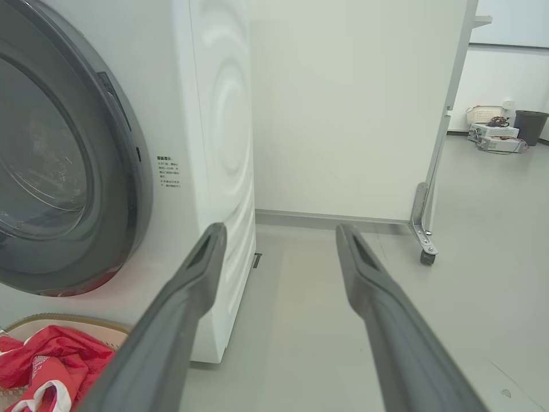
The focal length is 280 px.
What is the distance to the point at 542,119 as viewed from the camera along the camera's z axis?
2.182 m

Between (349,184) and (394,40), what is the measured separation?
43.1 centimetres

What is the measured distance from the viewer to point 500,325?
25.34 inches

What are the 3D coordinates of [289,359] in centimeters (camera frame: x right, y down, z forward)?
(2.9, 31.5, 57.8)

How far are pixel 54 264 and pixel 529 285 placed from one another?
1.097 meters

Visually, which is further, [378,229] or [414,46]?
[378,229]

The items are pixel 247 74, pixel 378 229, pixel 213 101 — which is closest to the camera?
pixel 213 101

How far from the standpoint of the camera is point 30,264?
422mm

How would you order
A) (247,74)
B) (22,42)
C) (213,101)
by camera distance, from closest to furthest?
(22,42), (213,101), (247,74)

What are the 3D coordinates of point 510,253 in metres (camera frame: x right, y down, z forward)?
(0.749, 0.150, 0.892)

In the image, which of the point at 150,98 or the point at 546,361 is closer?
the point at 150,98

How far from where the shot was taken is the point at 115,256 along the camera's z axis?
1.255 ft

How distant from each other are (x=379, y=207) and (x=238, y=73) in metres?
0.680

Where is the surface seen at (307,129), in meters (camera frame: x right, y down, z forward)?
(0.101, -0.241, 0.887)

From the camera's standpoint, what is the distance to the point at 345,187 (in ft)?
3.155

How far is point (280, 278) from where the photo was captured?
0.804 metres

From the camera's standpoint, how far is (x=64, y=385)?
376 mm

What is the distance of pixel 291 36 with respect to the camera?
0.772m

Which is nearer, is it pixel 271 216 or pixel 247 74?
pixel 247 74

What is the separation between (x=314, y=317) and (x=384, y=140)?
56.5cm

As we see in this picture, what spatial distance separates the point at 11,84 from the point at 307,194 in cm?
79.7

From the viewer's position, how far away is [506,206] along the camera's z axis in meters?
1.184

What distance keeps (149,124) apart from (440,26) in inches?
31.14
